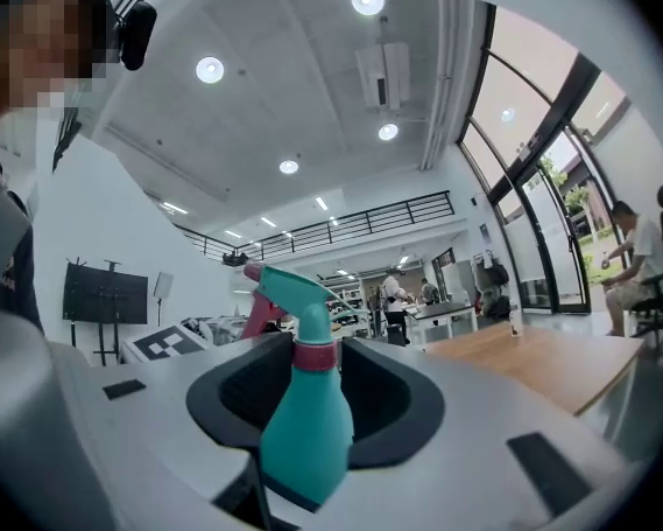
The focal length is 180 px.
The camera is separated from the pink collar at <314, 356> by 97 mm.
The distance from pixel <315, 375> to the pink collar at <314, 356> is 12 mm.
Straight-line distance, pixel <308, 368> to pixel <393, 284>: 2869 mm.
